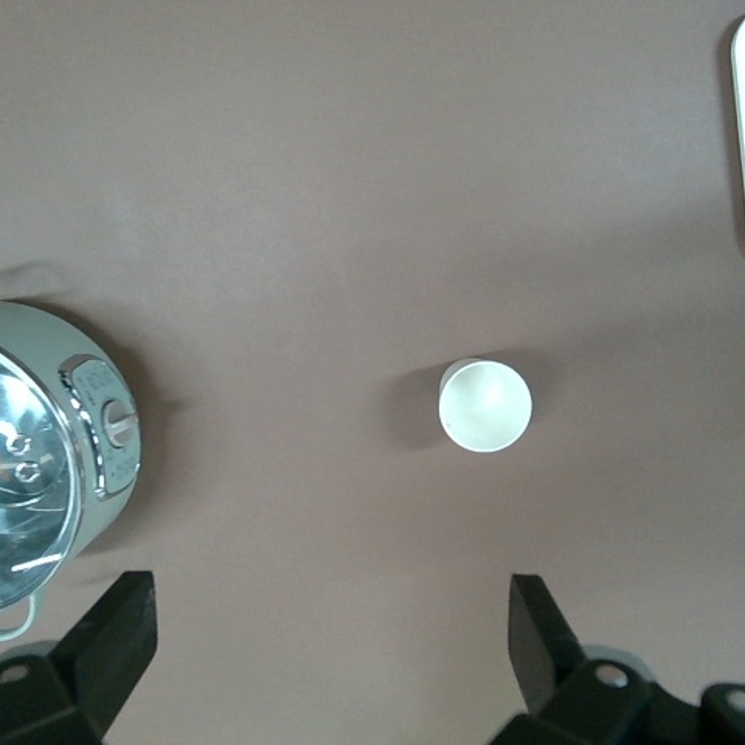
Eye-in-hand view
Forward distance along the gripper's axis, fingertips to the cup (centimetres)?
35.2 centimetres ahead.

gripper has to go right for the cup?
yes

